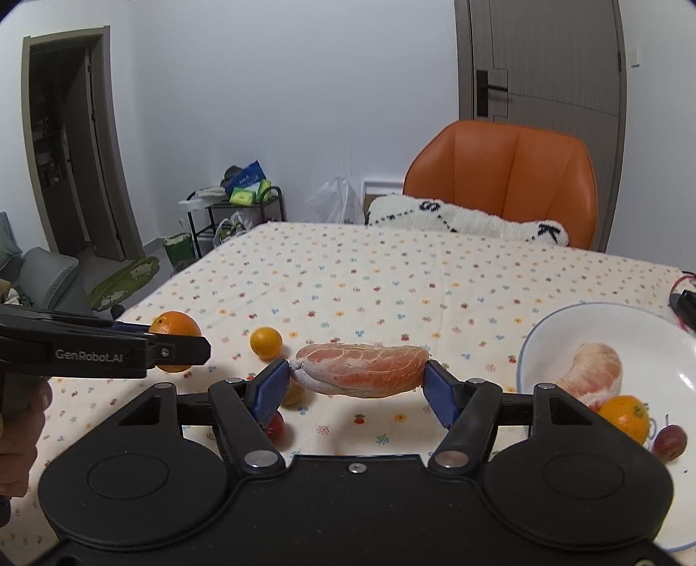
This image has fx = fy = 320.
Tell me how much more distant the surface at (128, 273) is than the surface at (318, 39). I need it in metres. Roughly is fine.
Answer: 0.8 m.
Which one is more in the foreground, the surface at (152, 92) or the surface at (425, 172)?
Answer: The surface at (425, 172).
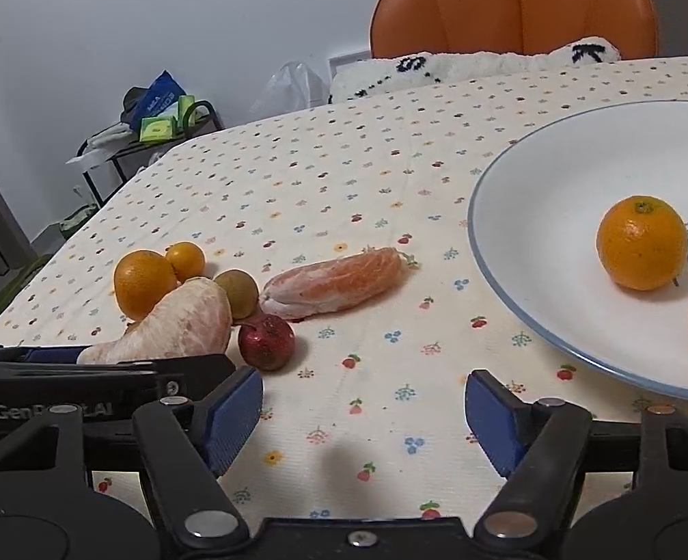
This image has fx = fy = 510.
Tell me how much more distant the surface at (7, 200) is than the surface at (164, 3). I need it in metres. Roughly is fine.
Answer: 0.6 m.
Which one is more in the foreground, the surface at (119, 95) or the surface at (464, 124)?
Answer: The surface at (464, 124).
